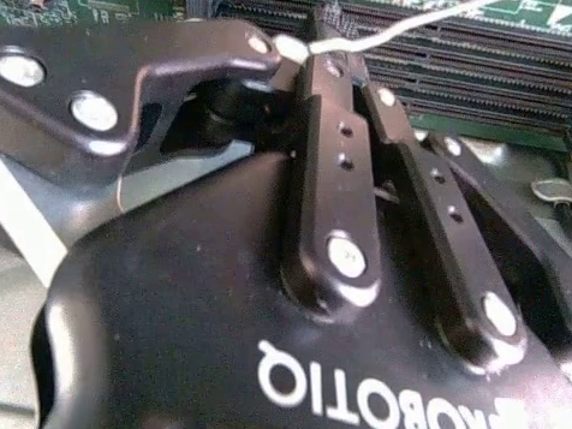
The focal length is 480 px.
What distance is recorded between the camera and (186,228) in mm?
63

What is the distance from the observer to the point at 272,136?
0.106 metres

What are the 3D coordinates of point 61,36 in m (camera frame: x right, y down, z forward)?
(-0.036, -0.028, 0.073)

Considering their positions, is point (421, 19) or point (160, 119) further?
point (421, 19)

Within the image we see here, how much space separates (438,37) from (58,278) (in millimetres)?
142

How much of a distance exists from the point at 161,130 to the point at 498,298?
0.068 metres

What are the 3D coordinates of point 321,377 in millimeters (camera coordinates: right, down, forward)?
(4, 18, 55)

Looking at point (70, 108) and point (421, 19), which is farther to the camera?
point (421, 19)

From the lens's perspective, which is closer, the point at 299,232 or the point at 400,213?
the point at 299,232

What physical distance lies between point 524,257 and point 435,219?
0.084 feet

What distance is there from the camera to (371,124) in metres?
0.105

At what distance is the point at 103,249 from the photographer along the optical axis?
5.7cm

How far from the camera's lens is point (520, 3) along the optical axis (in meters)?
0.146

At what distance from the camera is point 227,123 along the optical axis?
0.346ft

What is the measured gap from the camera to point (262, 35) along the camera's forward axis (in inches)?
4.10

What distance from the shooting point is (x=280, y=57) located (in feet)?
0.341

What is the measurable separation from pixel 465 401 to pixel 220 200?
0.138 ft

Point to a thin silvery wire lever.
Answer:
(430,17)
